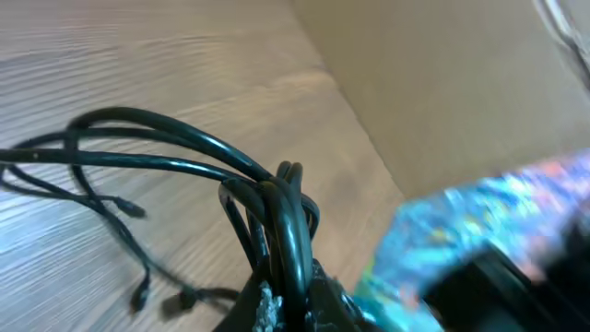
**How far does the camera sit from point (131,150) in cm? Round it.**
40 centimetres.

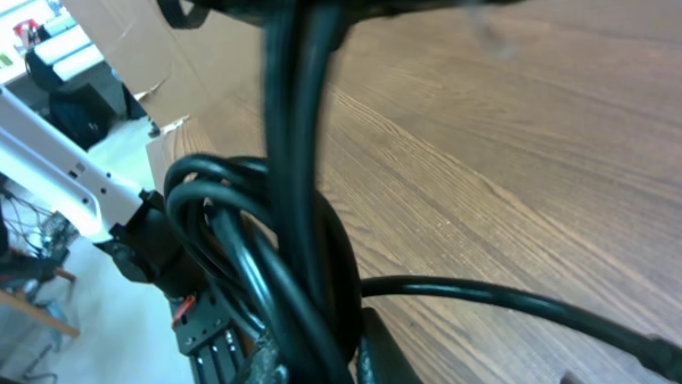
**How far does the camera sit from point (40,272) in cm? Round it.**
162 centimetres.

